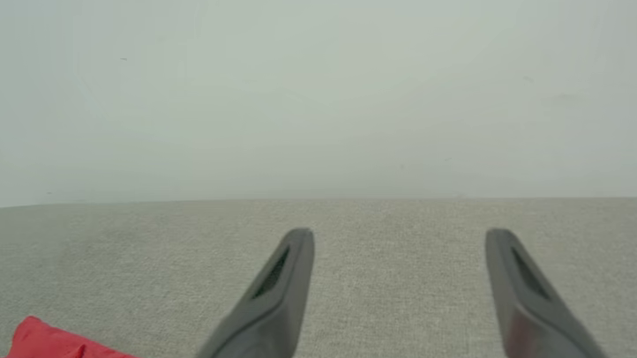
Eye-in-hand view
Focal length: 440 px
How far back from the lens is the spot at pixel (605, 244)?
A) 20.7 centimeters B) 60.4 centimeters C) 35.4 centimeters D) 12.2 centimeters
C) 35.4 centimeters
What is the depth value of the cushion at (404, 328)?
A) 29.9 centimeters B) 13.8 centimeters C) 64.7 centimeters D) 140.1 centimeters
A) 29.9 centimeters
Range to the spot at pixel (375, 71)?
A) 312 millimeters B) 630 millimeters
B) 630 millimeters
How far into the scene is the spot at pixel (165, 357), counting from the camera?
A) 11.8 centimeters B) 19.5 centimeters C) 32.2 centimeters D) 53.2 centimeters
C) 32.2 centimeters
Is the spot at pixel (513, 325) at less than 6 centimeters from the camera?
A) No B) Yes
A) No
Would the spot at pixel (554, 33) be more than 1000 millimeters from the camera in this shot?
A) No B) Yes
A) No
